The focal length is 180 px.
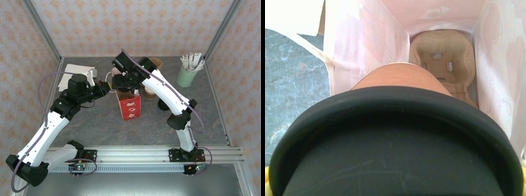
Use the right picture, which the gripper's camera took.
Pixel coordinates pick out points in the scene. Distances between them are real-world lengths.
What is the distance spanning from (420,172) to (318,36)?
443mm

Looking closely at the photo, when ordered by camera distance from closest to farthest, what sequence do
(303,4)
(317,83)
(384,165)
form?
(384,165) → (303,4) → (317,83)

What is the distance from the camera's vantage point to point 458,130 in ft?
0.201

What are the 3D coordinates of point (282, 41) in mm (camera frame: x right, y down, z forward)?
(-279, -139, 445)

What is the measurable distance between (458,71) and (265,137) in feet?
1.659

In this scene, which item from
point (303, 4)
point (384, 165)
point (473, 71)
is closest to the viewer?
point (384, 165)

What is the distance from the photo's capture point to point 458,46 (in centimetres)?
28.7

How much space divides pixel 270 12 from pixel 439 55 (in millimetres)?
356

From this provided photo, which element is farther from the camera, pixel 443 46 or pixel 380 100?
pixel 443 46

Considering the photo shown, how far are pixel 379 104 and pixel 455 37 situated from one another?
0.872 ft

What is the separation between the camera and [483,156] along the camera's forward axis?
0.061m

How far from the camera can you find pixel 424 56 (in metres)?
0.308

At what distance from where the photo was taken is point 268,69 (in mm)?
463

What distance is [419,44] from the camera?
0.298 metres

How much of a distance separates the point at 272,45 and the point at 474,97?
19.28 inches

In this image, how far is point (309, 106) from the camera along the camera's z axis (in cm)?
43.4

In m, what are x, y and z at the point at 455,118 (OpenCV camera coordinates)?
(0.020, 0.007, 0.058)

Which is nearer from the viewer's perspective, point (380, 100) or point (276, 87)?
point (380, 100)

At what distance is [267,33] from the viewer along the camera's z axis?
457mm

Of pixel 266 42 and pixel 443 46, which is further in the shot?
pixel 266 42

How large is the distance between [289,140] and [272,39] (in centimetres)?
50.8

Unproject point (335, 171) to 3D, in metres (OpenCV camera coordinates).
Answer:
(-0.016, 0.019, 0.047)

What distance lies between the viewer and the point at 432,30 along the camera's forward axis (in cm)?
29.1
